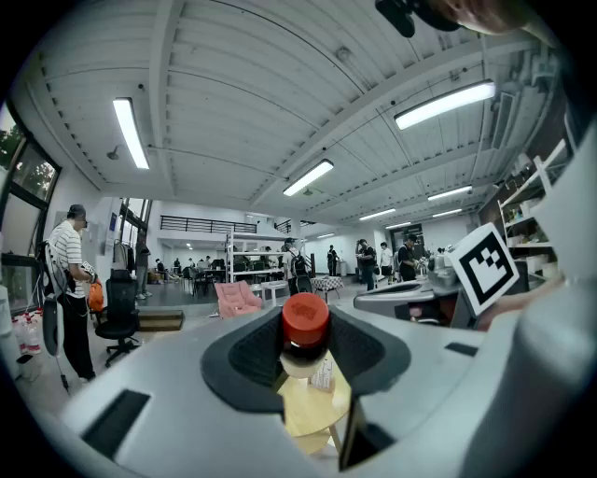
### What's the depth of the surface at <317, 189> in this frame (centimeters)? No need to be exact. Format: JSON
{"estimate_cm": 326}

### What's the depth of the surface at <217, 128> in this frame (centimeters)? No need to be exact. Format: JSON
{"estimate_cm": 140}

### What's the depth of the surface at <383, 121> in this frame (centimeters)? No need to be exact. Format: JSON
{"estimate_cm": 139}

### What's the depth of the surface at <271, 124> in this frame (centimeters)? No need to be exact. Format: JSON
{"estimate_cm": 150}

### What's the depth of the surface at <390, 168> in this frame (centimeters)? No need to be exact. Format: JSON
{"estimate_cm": 242}

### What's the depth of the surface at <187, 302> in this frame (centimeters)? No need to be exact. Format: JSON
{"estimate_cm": 257}

